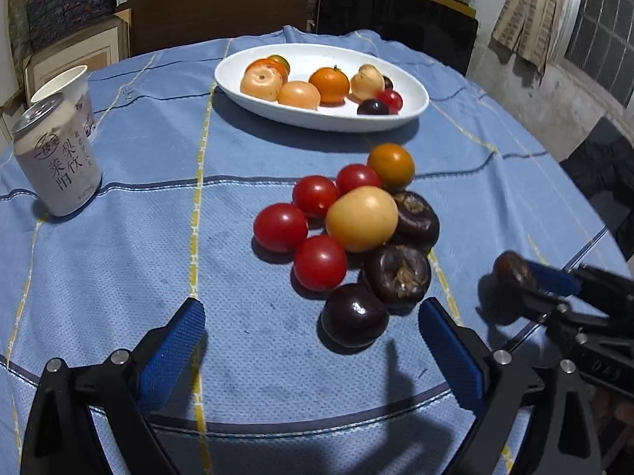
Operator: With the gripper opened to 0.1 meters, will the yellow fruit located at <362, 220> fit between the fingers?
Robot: Yes
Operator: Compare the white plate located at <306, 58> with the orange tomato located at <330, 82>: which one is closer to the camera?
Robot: The orange tomato
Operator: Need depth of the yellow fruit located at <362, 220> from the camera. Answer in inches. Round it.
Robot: Approx. 6 inches
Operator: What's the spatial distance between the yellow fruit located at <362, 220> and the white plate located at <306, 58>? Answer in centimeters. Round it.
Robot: Approx. 33 centimeters
